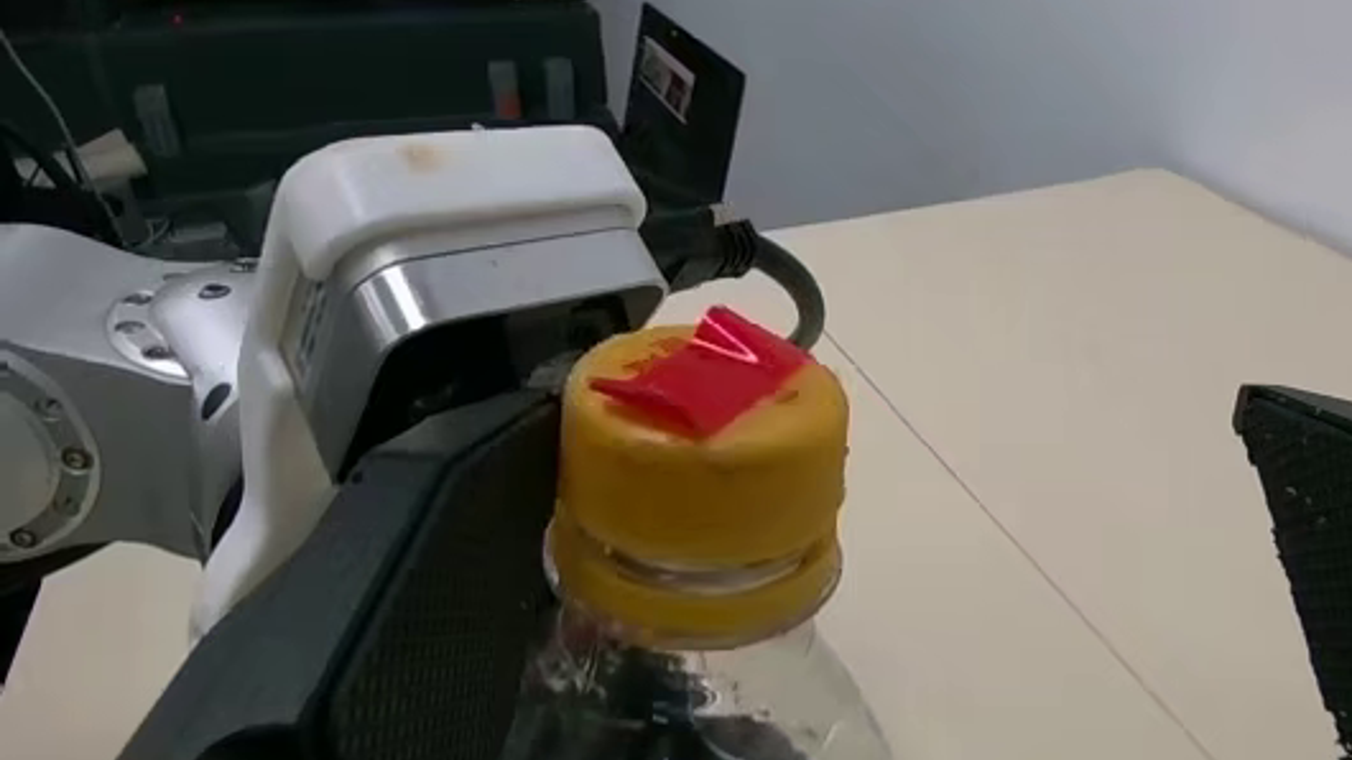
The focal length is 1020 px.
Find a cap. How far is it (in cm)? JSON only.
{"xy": [702, 432], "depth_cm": 8.9}
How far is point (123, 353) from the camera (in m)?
0.200
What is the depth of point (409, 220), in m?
0.122
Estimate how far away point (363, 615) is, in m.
0.062
